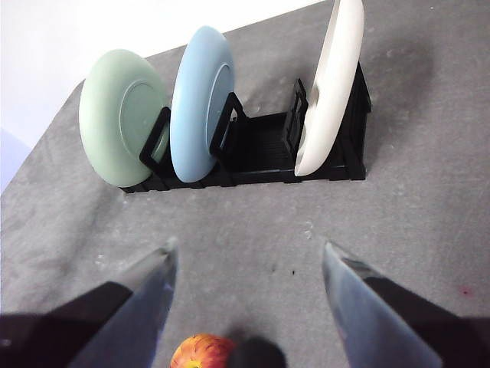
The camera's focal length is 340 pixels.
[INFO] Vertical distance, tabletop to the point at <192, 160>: 9.8 cm
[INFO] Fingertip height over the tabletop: 23.0 cm
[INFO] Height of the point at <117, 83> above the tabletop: 16.7 cm
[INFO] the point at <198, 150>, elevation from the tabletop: 10.2 cm
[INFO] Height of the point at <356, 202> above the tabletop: 0.0 cm
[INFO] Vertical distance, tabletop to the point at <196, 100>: 15.5 cm
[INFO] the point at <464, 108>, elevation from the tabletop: 0.0 cm
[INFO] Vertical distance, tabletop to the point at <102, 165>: 11.7 cm
